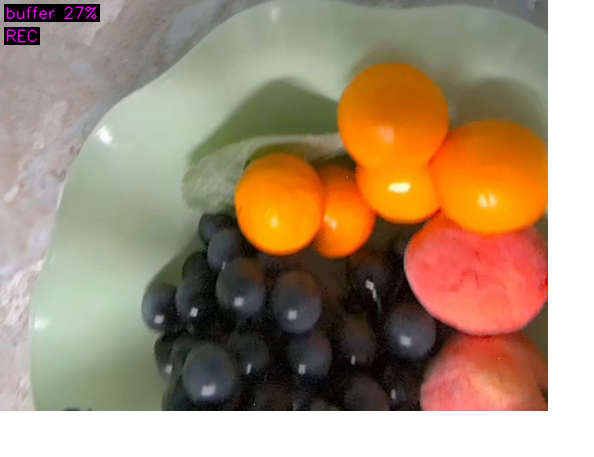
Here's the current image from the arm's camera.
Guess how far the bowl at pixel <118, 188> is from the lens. Roughly 20.6 cm.
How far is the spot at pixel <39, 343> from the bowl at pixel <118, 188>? Straight line: 6.4 cm.
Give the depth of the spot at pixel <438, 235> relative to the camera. The depth is 19.5 cm.
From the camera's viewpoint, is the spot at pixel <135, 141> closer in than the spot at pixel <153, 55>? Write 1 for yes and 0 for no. 1
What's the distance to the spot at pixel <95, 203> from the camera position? The depth is 20.3 cm.
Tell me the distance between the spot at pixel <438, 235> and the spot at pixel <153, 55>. Best guess: 15.0 cm.
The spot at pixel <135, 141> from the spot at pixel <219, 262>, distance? Around 5.4 cm, point to point.
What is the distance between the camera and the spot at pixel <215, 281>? I'd estimate 21.5 cm.
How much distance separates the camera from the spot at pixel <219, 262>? I'd estimate 21.3 cm.
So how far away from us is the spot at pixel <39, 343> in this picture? Maybe 21.0 cm.
